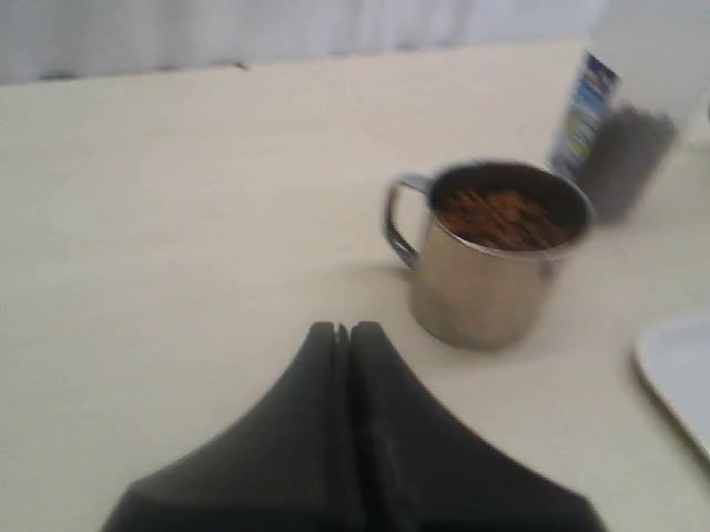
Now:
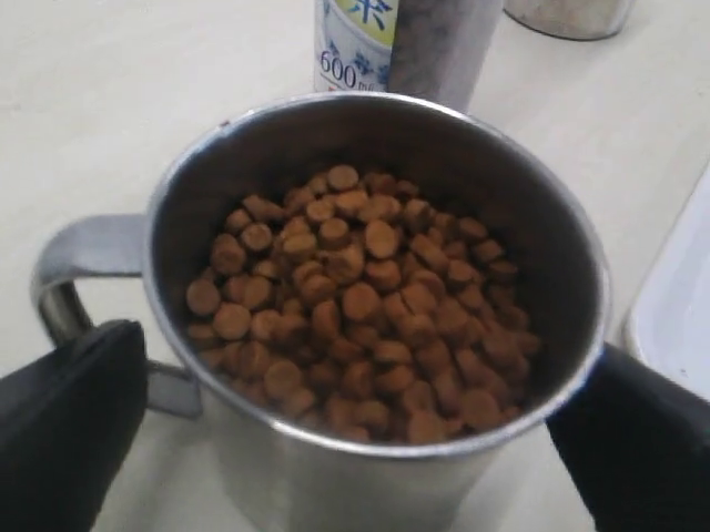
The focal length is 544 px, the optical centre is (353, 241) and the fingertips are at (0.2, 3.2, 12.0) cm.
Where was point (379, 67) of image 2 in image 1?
[575, 168]
